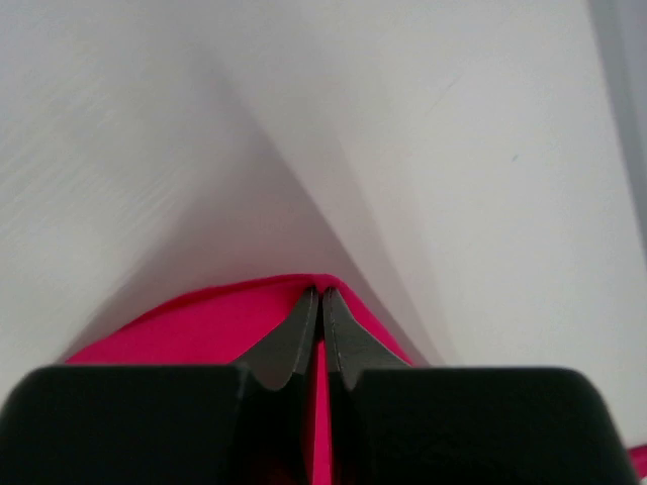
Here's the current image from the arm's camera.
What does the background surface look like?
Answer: It is a plain, pale white or light grey surface with soft shadows on it.
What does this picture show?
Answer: It shows a close view of a dark two-fingered gripper with its tips together at the peak of a bright pinkish-red piece of what looks like fabric, against a pale surface.
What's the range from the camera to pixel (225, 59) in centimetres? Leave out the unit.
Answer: 19
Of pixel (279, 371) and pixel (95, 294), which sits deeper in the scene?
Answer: pixel (95, 294)
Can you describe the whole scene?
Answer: Two dark gripper fingers come in from the bottom of the view and meet near the middle, where they appear to pinch a bright pinkish-red material that looks like cloth. Behind it is a plain whitish surface with soft grey shadows, and a little more of the same pinkish-red colour shows at the lower right edge.
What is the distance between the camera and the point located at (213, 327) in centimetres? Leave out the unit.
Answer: 20
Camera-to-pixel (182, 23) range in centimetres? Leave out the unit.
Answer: 18
